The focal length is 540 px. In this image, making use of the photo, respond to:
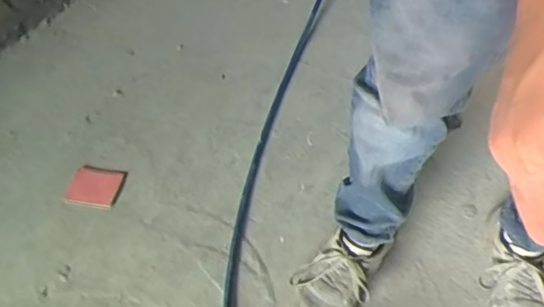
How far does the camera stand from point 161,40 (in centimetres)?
124.6

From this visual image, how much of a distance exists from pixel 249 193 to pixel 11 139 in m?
0.48

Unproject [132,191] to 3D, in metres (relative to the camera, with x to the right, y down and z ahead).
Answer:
(-0.265, 0.071, 1.038)

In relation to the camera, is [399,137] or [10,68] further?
[10,68]

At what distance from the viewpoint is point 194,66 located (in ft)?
3.99

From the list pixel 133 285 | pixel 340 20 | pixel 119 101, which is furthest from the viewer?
pixel 340 20

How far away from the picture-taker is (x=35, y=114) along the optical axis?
111.8 cm

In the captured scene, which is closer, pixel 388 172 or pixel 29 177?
pixel 388 172

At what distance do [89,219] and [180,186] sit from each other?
0.17m

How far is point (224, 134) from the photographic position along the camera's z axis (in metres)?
1.11

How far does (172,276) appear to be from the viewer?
942mm

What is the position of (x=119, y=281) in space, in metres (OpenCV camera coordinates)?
(-0.261, 0.219, 0.934)

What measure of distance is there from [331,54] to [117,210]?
566 mm

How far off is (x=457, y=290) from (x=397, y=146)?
36.0 centimetres

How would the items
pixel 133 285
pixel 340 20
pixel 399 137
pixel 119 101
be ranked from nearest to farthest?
pixel 399 137, pixel 133 285, pixel 119 101, pixel 340 20

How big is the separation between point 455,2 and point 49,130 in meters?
0.88

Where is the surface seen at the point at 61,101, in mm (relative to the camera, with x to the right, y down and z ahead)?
(-439, -108, 1142)

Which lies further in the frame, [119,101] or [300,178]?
[119,101]

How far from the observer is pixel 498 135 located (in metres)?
0.20

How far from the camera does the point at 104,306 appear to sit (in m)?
0.92

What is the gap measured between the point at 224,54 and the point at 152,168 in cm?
33.5

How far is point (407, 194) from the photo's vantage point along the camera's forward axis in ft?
2.61

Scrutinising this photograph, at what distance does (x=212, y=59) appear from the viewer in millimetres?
1226
